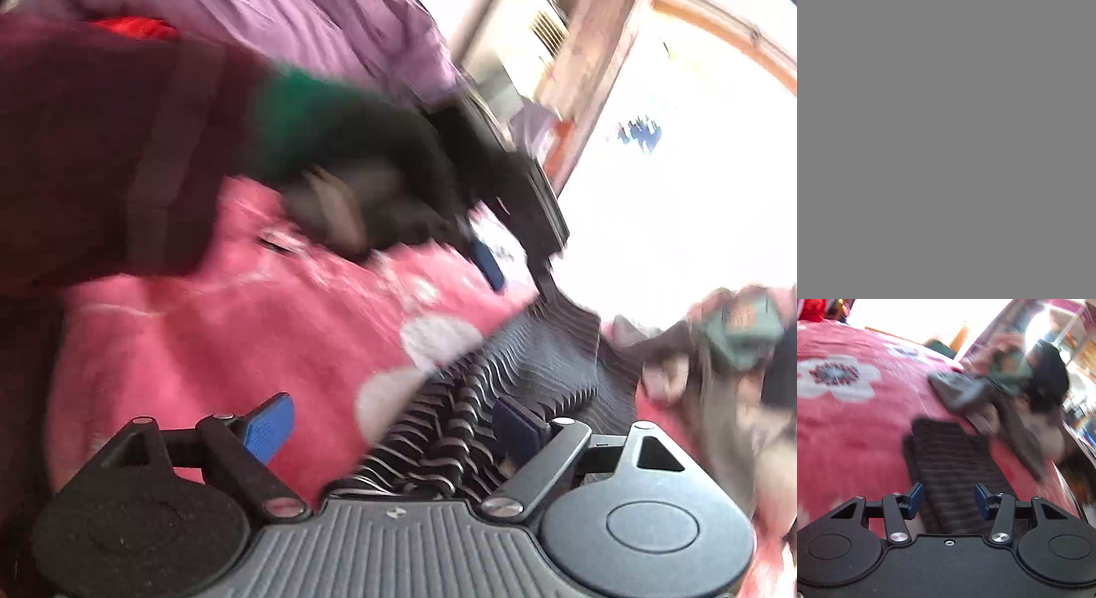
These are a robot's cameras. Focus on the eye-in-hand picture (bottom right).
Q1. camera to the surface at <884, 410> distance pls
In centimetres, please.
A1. ~28.8 centimetres

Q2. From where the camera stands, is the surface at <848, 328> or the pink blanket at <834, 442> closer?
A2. the pink blanket at <834, 442>

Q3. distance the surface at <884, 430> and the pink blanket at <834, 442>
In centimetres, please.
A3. ~8.4 centimetres

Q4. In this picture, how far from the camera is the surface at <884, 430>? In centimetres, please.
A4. ~25.6 centimetres

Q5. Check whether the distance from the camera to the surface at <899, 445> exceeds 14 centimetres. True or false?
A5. true

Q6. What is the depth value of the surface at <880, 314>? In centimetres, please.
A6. ~220.5 centimetres

